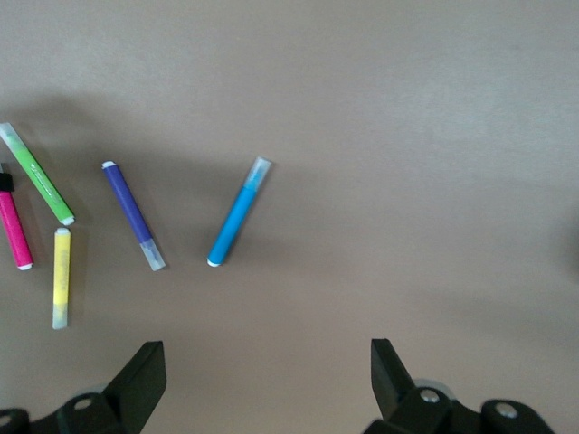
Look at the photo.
Query: How distant is the blue marker seen at column 260, row 167 from the gripper fingertips? Roughly is fine.
Result: 23 centimeters
Query: How distant is the pink marker seen at column 23, row 258 from the gripper fingertips? Roughly is fine.
Result: 41 centimeters
Query: How distant is the green pen seen at column 27, row 160 from the gripper fingertips? Roughly is fine.
Result: 39 centimeters
